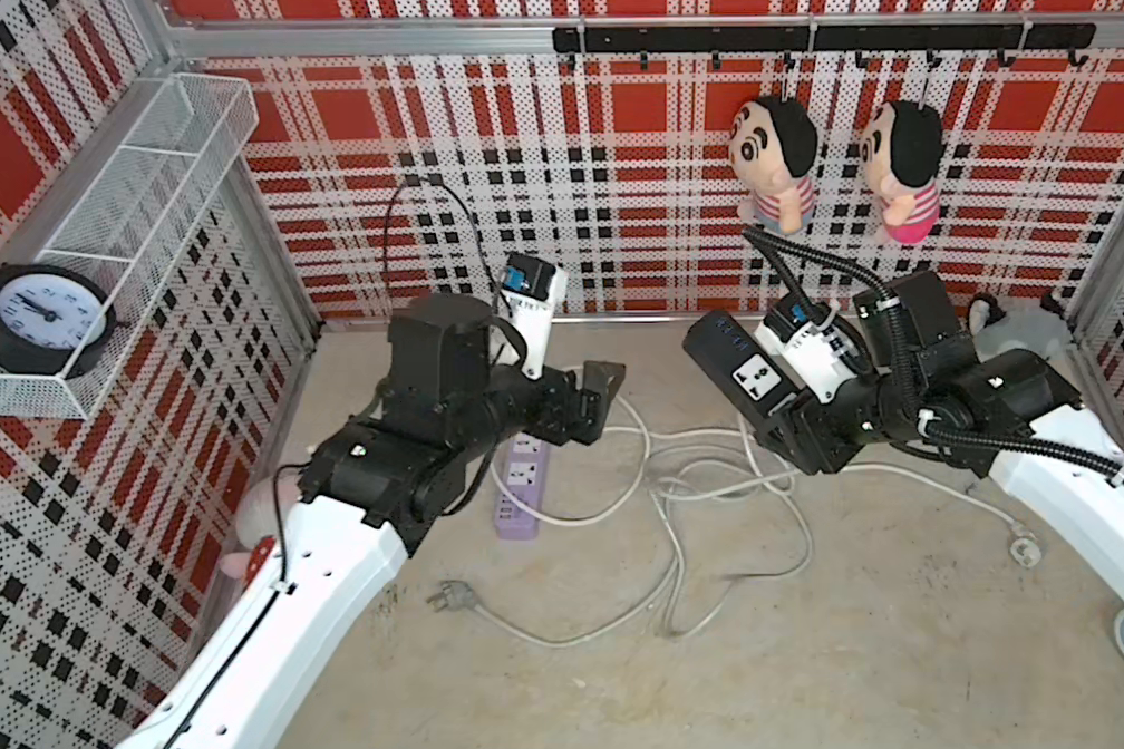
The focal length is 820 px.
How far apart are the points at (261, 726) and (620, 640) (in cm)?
52.3
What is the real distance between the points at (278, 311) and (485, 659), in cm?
62.2
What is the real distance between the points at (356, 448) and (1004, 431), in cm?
41.2
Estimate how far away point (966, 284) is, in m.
1.238
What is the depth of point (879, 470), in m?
1.055
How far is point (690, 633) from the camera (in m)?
0.854
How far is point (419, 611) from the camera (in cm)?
94.4
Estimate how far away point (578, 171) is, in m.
1.091
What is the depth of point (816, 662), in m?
0.904
